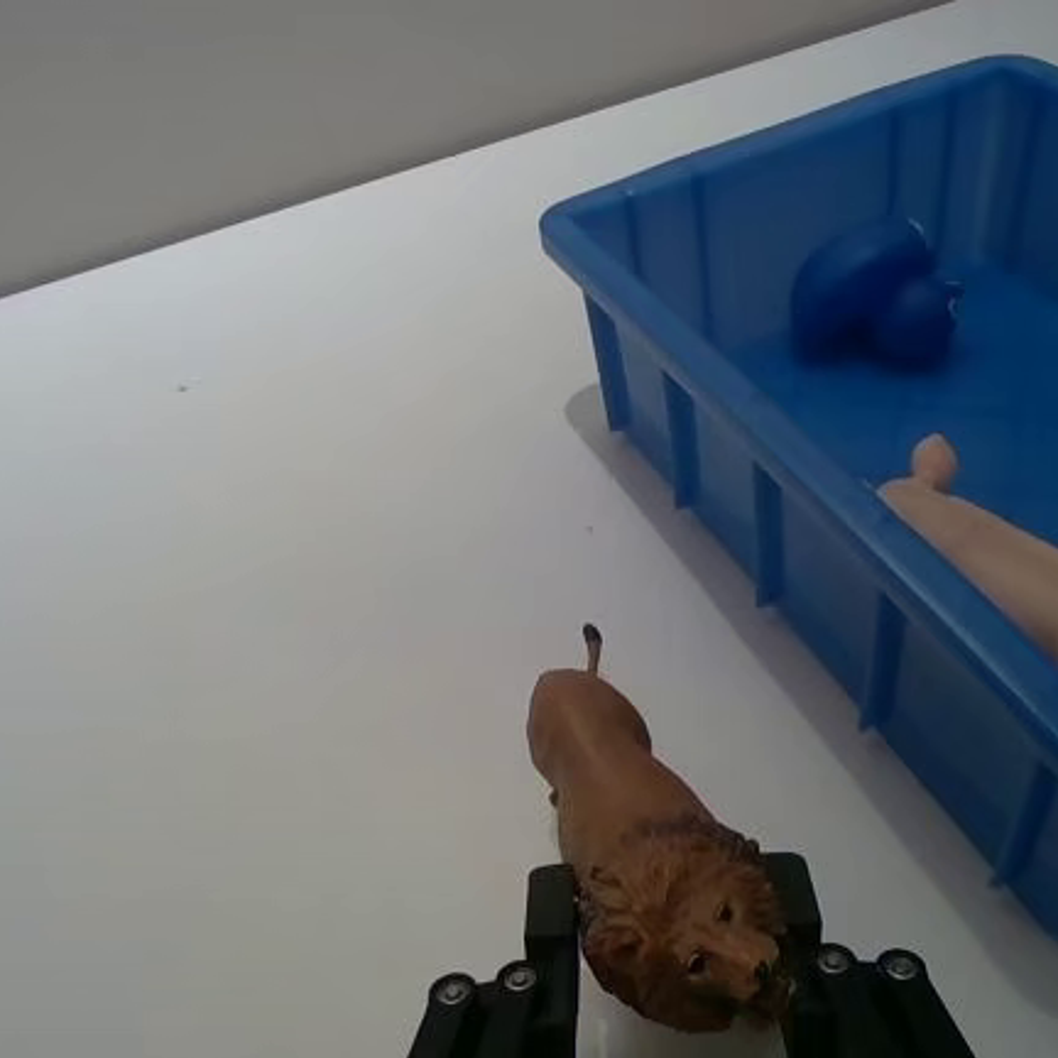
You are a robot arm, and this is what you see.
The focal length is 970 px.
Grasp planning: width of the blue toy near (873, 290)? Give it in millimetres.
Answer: 51
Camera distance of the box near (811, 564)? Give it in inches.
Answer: 8.5
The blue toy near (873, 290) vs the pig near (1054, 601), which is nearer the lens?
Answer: pig
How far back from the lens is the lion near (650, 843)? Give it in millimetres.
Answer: 159
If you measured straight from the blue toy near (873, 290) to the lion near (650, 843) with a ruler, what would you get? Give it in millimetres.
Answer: 203
